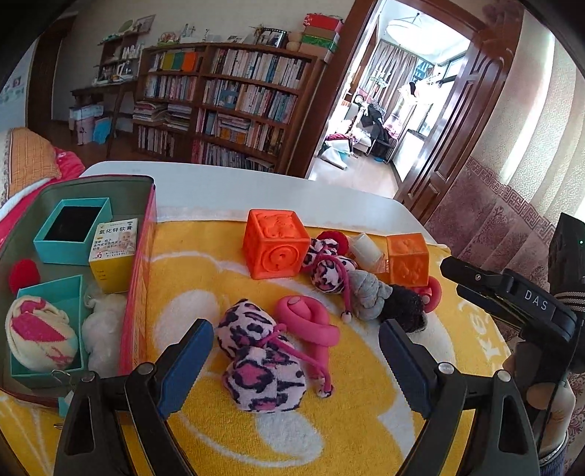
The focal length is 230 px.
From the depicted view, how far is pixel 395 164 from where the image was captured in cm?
406.5

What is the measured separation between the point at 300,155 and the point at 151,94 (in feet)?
5.024

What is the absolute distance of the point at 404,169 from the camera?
3685 mm

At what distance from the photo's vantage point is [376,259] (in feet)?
0.883

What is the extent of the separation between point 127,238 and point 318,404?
208 mm

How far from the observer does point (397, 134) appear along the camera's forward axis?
12.143ft

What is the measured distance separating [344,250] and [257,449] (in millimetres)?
232

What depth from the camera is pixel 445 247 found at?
0.419m

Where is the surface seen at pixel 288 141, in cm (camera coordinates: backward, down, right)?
(-144.9, -65.4, -3.0)

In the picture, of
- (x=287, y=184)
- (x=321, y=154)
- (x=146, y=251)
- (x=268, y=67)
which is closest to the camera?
(x=146, y=251)

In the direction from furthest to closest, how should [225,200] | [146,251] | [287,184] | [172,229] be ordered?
[287,184]
[225,200]
[172,229]
[146,251]

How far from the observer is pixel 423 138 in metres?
3.374

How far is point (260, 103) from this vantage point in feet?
4.476

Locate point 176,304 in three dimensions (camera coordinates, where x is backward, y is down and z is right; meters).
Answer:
(-0.179, 0.058, -0.104)

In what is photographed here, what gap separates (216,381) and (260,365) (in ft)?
0.161

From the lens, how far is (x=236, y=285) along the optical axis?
8.54 inches

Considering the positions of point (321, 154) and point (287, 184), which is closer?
point (287, 184)

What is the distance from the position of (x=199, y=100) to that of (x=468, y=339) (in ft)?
6.444

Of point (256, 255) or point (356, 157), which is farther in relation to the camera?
point (356, 157)

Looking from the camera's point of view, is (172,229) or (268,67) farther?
(268,67)

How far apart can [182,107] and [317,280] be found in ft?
6.325

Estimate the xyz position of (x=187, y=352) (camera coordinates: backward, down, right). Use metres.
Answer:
(-0.079, 0.047, -0.044)

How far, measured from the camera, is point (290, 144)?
4.939 feet
